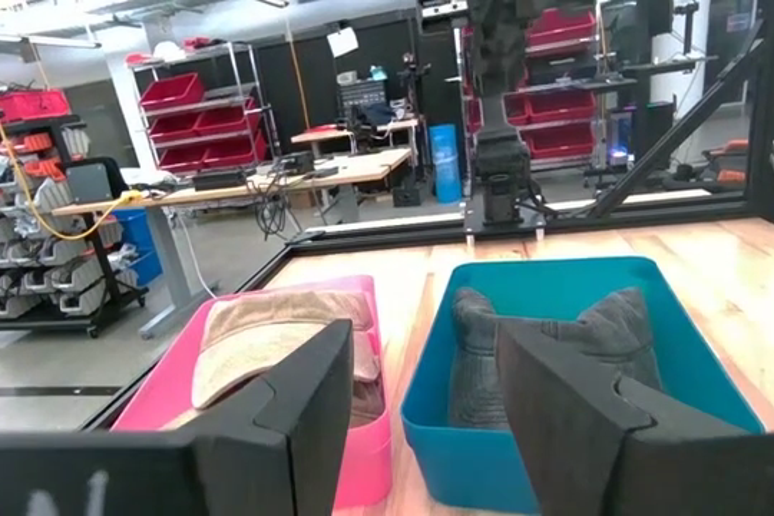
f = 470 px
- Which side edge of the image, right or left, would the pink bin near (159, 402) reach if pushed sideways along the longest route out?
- right
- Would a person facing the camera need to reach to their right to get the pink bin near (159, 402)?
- yes
